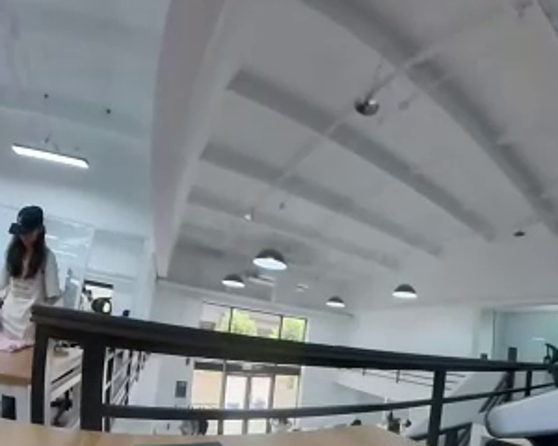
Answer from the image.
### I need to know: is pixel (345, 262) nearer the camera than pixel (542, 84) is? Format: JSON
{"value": false}

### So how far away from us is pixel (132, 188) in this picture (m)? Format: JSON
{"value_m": 5.60}

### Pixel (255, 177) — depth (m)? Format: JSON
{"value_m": 5.09}

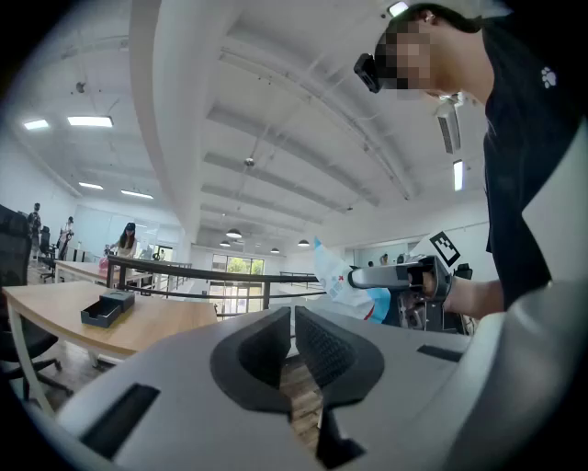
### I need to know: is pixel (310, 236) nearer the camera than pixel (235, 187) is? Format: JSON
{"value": false}

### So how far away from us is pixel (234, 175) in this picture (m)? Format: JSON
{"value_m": 3.94}

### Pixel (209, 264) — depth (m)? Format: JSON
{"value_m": 6.64}

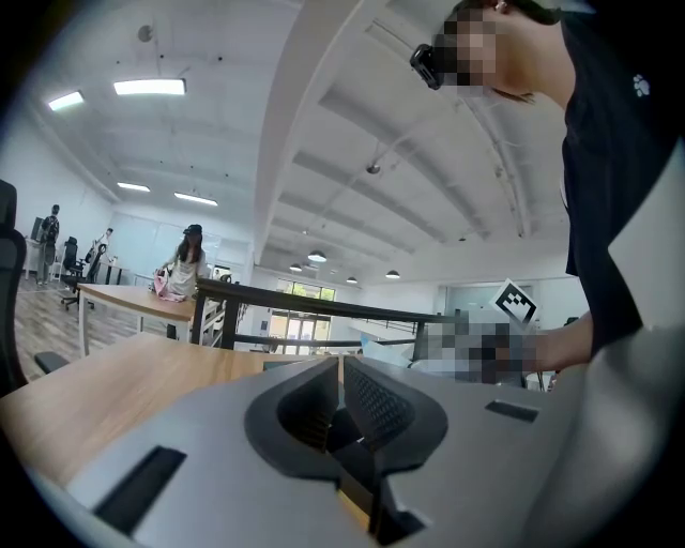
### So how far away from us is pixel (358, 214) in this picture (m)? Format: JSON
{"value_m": 4.93}

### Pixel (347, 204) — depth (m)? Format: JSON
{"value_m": 4.49}

